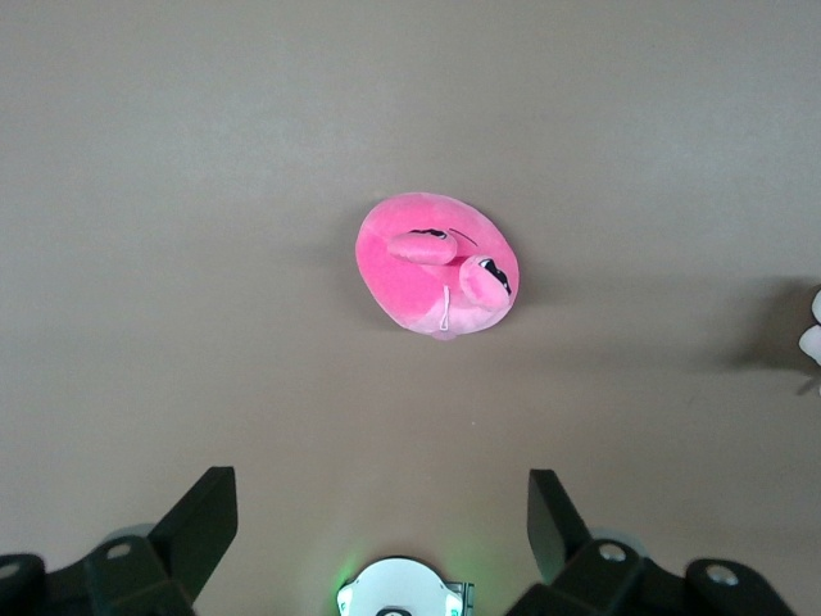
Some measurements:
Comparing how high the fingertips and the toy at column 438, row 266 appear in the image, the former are lower.
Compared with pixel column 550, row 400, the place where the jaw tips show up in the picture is lower.
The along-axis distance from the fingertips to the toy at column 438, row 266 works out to 31.7 centimetres.
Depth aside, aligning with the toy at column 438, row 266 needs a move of 3.2 centimetres right and 8.0 centimetres up.
